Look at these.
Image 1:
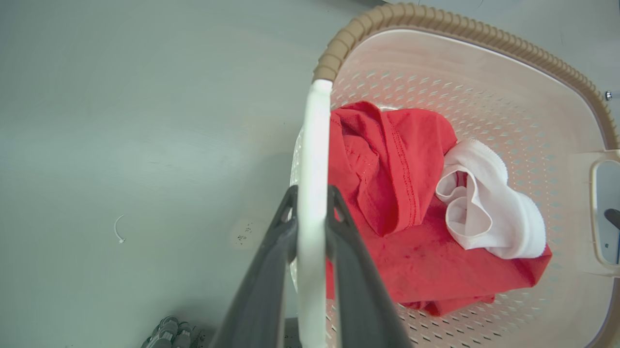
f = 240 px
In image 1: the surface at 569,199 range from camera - 222 millimetres
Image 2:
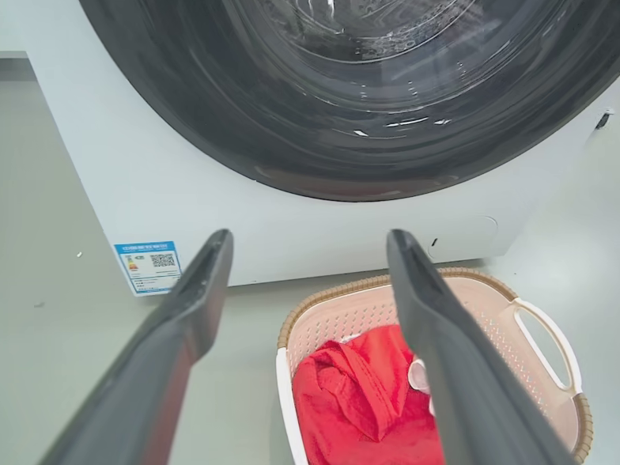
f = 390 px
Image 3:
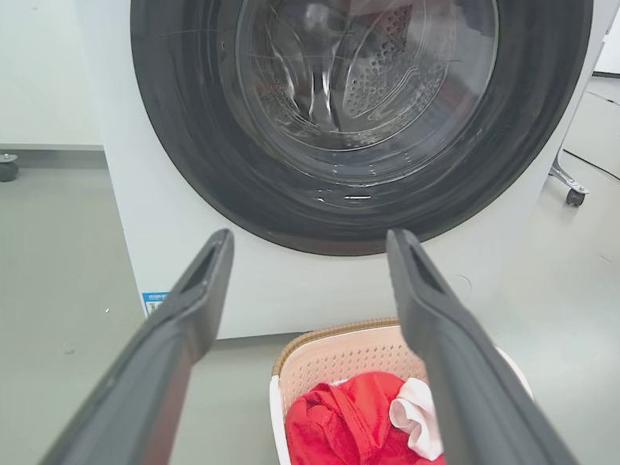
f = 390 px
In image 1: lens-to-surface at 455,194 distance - 232 millimetres
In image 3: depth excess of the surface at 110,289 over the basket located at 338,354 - 202 millimetres
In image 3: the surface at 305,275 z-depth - 569 millimetres
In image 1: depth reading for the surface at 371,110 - 199 millimetres
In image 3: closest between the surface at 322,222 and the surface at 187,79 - the surface at 187,79
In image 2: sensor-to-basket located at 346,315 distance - 469 millimetres
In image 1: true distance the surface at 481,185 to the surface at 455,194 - 24 millimetres
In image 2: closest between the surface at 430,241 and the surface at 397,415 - the surface at 397,415
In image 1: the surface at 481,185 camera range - 213 millimetres
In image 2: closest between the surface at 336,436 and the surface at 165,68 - the surface at 165,68
